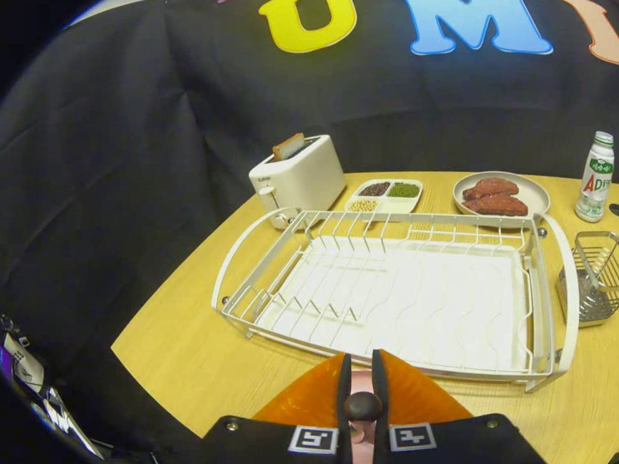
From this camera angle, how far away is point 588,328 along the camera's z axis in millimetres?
168

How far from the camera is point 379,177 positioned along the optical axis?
69.5 cm

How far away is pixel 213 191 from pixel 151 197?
0.909ft

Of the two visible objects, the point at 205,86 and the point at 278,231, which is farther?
the point at 205,86

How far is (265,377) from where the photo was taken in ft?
0.988

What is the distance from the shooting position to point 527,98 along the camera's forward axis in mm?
404

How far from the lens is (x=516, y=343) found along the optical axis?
0.215 m

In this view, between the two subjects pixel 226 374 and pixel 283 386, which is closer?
pixel 283 386

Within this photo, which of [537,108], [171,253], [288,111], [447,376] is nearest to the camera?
[447,376]

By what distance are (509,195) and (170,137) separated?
1.128 m

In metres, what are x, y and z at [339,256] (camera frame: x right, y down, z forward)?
(0.050, 0.047, 0.451)

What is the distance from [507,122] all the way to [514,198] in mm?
244

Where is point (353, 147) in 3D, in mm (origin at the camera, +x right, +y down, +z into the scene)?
(116, -279, 743)

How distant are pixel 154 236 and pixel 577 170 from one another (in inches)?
55.10

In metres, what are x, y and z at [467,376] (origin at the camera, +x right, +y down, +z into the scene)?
(0.139, 0.154, 0.186)

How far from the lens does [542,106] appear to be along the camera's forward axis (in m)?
0.392

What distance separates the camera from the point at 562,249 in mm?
163

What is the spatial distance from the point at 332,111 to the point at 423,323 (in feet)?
2.193

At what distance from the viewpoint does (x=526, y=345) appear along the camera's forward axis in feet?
0.671

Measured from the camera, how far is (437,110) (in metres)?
0.557

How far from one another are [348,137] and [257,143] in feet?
1.138

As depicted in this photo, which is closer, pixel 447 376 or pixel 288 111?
pixel 447 376

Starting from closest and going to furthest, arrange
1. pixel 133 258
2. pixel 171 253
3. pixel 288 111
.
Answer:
1. pixel 288 111
2. pixel 133 258
3. pixel 171 253
